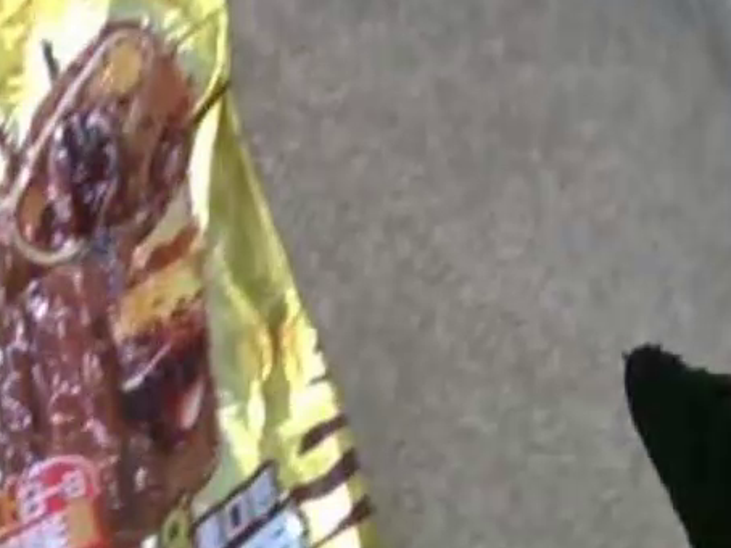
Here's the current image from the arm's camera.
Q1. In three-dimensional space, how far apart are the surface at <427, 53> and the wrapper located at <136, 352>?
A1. About 12.2 cm.

